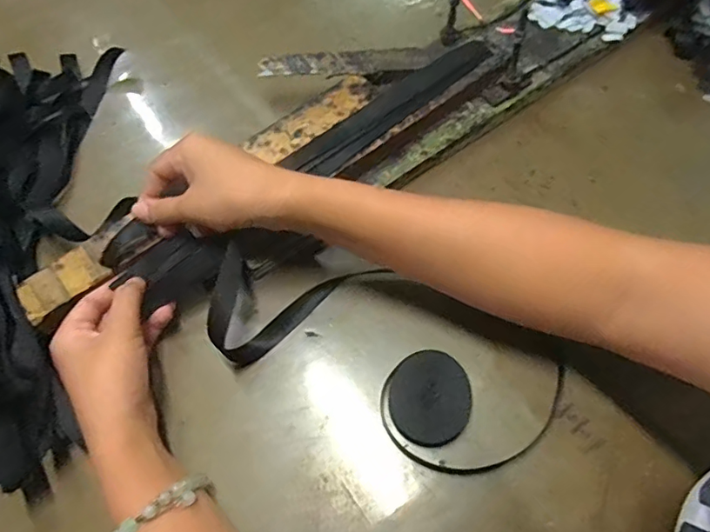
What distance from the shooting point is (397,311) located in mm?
398

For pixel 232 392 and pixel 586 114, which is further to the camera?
pixel 586 114

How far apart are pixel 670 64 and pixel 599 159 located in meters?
0.135

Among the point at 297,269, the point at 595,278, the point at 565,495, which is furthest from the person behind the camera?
the point at 297,269

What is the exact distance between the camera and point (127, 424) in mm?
308

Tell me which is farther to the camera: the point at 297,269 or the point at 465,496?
the point at 297,269

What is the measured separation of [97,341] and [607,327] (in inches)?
12.09

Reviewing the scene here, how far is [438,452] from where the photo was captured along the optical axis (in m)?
0.347

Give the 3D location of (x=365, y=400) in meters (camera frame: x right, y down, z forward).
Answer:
(0.008, 0.096, 0.368)

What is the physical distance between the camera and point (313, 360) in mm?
385

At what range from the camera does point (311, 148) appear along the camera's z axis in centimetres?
42.0

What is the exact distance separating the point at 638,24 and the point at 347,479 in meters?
0.496

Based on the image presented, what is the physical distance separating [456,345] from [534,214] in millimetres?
121

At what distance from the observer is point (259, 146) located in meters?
0.423

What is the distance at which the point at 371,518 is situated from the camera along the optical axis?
13.25 inches

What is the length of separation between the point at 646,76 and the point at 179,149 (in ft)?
1.418

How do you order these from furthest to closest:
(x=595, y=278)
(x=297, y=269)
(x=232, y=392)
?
1. (x=297, y=269)
2. (x=232, y=392)
3. (x=595, y=278)

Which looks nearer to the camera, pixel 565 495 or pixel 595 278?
pixel 595 278

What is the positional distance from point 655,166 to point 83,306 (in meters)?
0.481

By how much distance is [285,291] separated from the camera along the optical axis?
40.6 centimetres

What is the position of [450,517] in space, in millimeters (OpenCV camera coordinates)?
(61, 163, 335)

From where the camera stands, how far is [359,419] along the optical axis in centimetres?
36.3

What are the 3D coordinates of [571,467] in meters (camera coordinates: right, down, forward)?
(0.142, 0.133, 0.342)
